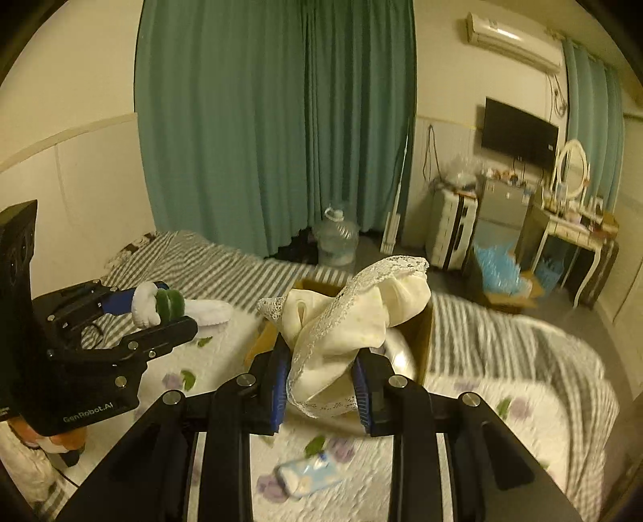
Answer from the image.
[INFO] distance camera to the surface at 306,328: 4.3 inches.
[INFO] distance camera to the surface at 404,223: 88.9 inches.
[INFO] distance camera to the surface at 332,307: 4.2 inches.
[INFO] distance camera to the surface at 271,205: 73.3 inches.
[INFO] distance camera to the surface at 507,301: 49.2 inches.
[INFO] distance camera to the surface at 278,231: 79.4 inches.
